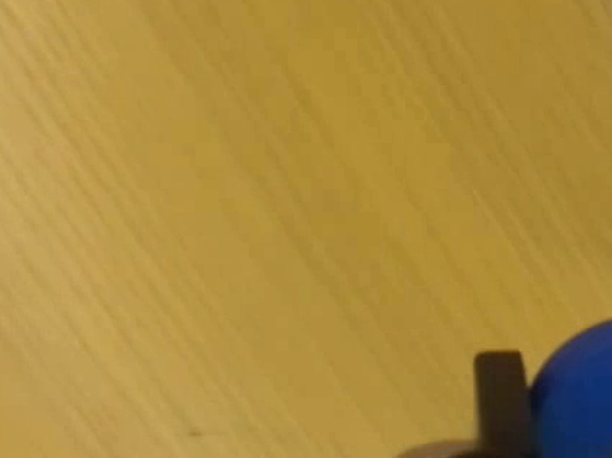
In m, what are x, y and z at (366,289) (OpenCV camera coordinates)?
(0.018, 0.018, 0.315)

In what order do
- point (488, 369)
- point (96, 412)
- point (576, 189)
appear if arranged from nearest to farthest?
point (488, 369), point (576, 189), point (96, 412)

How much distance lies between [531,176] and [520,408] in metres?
0.16

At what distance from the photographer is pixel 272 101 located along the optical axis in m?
0.31

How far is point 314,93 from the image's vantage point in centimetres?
30.3

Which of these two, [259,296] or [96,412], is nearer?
[259,296]

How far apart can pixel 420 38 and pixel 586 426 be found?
152 mm

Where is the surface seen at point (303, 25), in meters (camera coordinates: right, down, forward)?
(0.000, -0.056, 0.298)

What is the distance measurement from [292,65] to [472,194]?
6.2 cm

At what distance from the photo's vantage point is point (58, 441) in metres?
0.36

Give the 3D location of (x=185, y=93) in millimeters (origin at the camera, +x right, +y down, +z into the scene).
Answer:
(-33, -39, 314)

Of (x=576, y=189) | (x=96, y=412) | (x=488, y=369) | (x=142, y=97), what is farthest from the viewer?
(x=96, y=412)

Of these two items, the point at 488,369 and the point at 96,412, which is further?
the point at 96,412

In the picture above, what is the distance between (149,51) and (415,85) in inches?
3.04

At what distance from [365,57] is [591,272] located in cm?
8.7

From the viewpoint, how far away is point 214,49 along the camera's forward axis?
30.8 centimetres

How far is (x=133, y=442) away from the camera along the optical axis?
354mm

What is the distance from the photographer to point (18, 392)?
36.0 centimetres

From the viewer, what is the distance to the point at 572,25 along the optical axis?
277 millimetres

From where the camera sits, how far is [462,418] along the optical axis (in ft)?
1.04

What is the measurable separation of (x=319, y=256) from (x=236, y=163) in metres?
0.04

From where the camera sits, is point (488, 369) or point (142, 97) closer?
point (488, 369)

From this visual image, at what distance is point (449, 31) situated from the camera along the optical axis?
0.941ft
